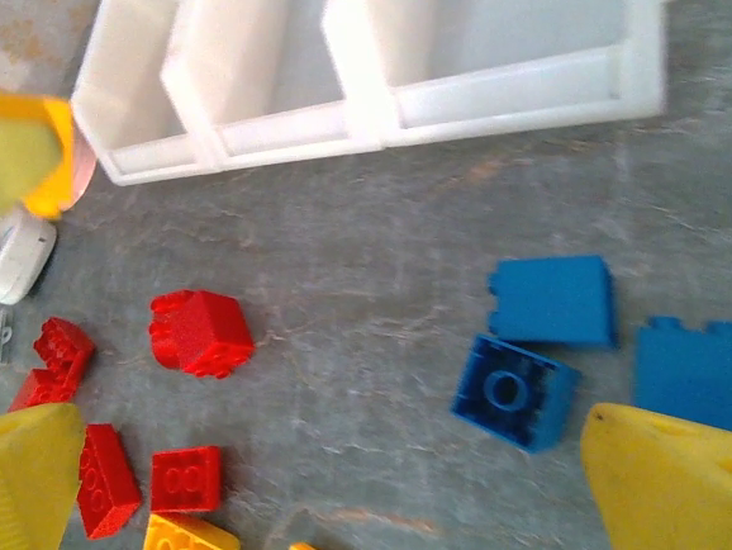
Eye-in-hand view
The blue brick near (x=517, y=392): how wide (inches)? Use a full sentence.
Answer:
The span of the blue brick near (x=517, y=392) from edge to edge is 1.7 in.
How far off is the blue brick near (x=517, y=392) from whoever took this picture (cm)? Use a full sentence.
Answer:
The camera sees the blue brick near (x=517, y=392) at a depth of 17.9 cm.
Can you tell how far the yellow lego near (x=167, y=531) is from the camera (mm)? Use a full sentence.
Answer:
The distance between the lens and the yellow lego near (x=167, y=531) is 271 mm.
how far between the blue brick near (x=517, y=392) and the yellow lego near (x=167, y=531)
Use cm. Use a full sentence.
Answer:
The estimated distance from the yellow lego near (x=167, y=531) to the blue brick near (x=517, y=392) is 21.1 cm.
